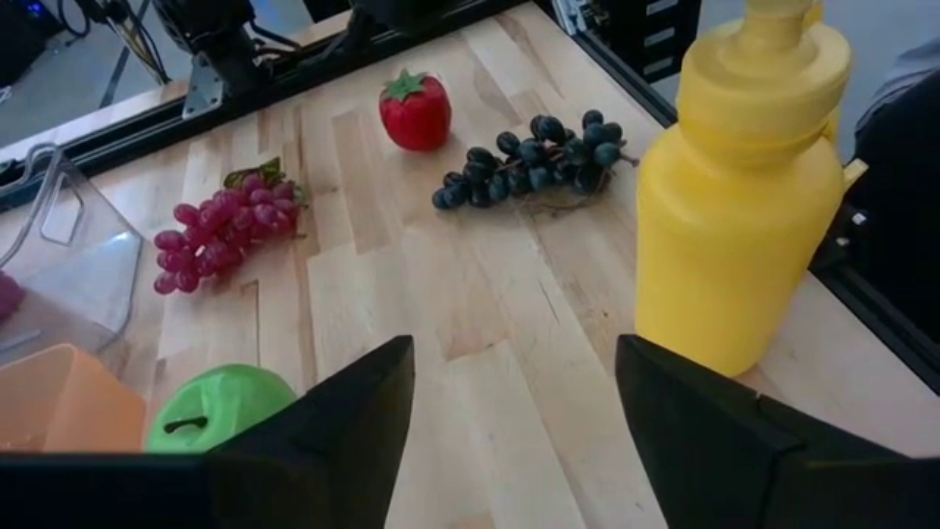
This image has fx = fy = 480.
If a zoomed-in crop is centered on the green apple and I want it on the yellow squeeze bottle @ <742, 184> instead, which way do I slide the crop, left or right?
right

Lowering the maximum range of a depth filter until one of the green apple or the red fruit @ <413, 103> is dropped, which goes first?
the red fruit

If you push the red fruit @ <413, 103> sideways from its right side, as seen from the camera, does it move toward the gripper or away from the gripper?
away from the gripper

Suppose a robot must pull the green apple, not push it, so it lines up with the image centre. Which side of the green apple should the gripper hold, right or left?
right

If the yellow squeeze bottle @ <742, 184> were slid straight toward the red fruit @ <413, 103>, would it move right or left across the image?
left

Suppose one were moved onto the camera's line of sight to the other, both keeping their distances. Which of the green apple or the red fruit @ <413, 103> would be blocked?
the red fruit

